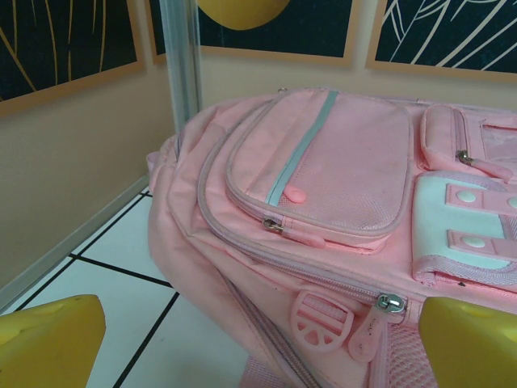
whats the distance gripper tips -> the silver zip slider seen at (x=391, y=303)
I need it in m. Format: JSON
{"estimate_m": 0.118}
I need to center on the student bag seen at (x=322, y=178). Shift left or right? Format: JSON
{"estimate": "right"}
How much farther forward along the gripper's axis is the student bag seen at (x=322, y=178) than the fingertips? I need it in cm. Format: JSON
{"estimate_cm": 16.8}
